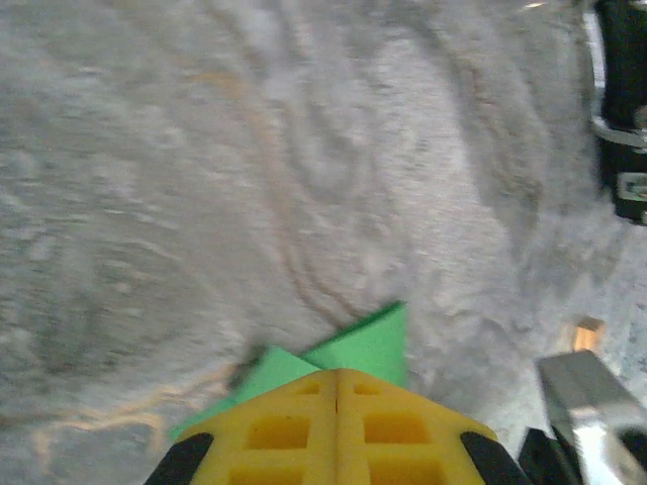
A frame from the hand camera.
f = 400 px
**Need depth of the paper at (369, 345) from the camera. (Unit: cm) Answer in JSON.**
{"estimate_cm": 15.3}

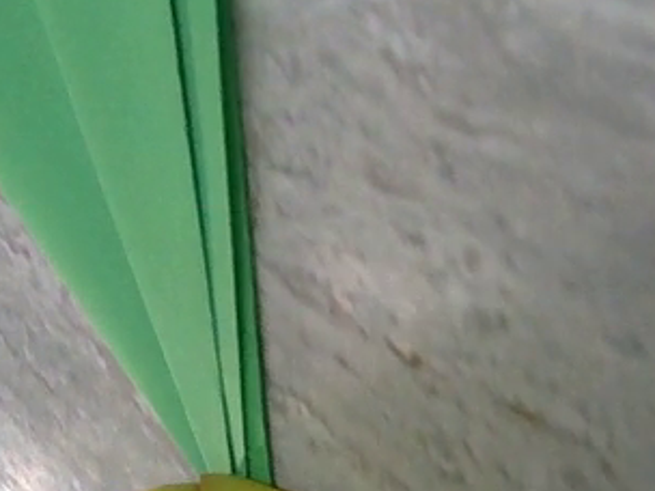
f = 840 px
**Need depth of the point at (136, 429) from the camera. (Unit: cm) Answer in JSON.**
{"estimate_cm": 10.2}

